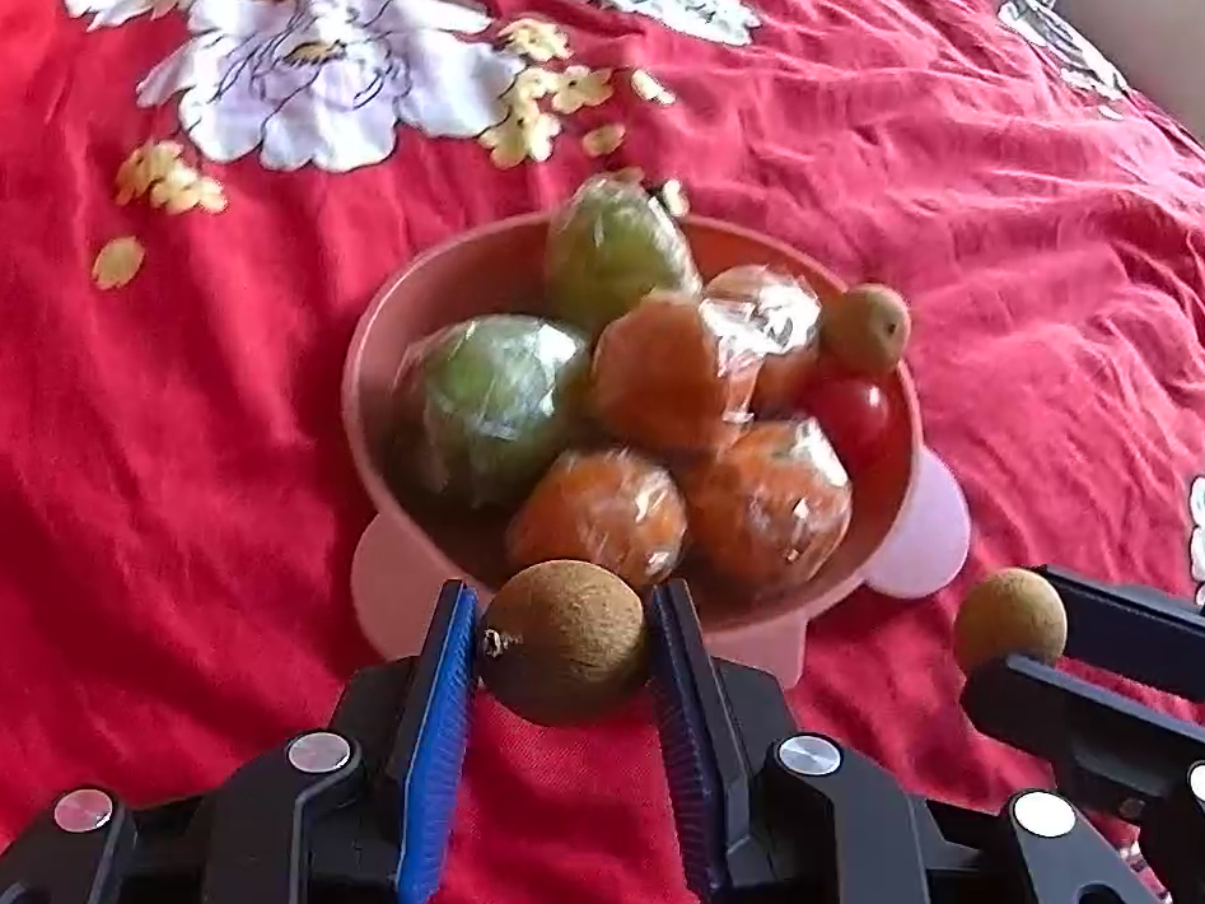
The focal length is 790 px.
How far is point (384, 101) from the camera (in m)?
0.261
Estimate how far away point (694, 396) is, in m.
0.174
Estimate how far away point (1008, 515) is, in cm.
20.1
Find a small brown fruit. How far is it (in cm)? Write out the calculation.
Location: (568, 642)
Opposite edges: (564, 562), (564, 725)
Apparent size = 725 − 562 = 163 px
Real size ≈ 2.4 cm
Distance from the camera = focal length × real size ÷ apparent size = 790 × 2.4 ÷ 163 = 11.6 cm
